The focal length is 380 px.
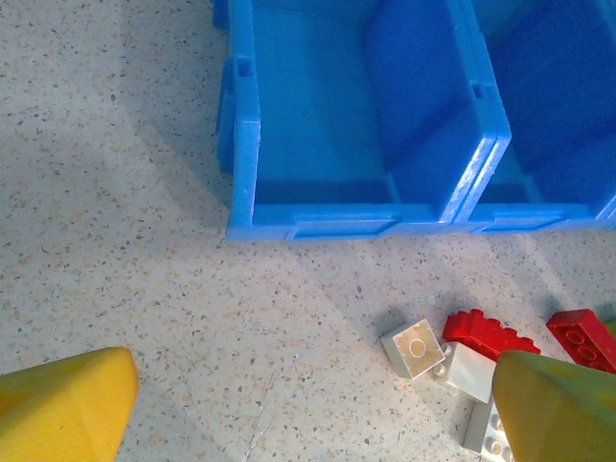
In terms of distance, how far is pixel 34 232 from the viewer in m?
0.241

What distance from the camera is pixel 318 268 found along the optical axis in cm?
28.9

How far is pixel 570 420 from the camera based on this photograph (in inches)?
2.62

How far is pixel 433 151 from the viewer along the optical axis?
0.268 meters

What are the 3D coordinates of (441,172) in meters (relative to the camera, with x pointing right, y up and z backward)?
(0.091, 0.040, -0.261)

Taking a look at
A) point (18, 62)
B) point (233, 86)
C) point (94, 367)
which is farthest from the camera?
point (18, 62)

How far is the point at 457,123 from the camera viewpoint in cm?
24.4

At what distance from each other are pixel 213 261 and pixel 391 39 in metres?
0.230

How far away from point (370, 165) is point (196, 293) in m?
0.175

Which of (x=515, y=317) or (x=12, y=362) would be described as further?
(x=515, y=317)

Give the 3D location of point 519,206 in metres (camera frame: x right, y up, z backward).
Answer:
(0.162, 0.019, -0.292)

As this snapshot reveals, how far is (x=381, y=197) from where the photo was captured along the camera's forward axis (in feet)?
1.048

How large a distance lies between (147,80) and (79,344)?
0.645 feet

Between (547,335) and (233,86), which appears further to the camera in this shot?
(547,335)

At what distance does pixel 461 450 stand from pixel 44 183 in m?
0.347

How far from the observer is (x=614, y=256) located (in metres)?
0.384

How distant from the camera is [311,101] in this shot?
329 mm

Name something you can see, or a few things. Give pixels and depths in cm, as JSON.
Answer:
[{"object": "white brick", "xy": [416, 347], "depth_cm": 27.1}]
